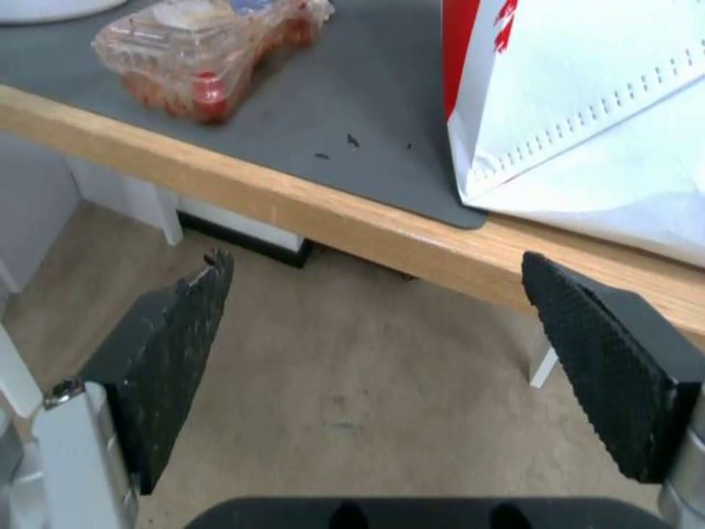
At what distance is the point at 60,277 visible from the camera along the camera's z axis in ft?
3.876

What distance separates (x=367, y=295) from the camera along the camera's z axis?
3.937ft

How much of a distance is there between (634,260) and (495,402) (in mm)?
890

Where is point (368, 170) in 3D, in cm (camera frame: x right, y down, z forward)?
(1.1, -5.0, 24.4)

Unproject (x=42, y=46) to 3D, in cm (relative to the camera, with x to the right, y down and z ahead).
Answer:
(-27.6, -14.9, 31.6)

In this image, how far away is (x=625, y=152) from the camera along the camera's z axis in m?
0.180

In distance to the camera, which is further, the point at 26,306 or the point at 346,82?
the point at 26,306

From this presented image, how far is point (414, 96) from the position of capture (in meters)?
0.311

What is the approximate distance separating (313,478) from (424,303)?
0.552m

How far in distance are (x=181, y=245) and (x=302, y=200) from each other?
48.69 inches

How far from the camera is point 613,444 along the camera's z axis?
8.4 centimetres

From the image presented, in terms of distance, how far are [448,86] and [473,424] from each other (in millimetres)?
889

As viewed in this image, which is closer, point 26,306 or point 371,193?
point 371,193

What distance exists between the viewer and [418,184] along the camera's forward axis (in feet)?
0.782

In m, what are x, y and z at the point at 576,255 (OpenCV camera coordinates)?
(0.133, -0.006, 0.210)

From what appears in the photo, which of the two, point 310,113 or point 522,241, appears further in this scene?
point 310,113

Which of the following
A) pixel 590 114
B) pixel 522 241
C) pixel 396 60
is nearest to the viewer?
pixel 590 114

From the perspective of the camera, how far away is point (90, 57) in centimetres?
31.2

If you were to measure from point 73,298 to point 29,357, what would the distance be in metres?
0.171

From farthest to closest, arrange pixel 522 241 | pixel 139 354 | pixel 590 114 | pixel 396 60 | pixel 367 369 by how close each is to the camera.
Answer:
pixel 367 369
pixel 396 60
pixel 522 241
pixel 590 114
pixel 139 354

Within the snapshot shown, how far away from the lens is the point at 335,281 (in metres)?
1.227

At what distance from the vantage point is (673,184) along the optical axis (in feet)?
0.588

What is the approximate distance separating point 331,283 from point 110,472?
116.3 cm
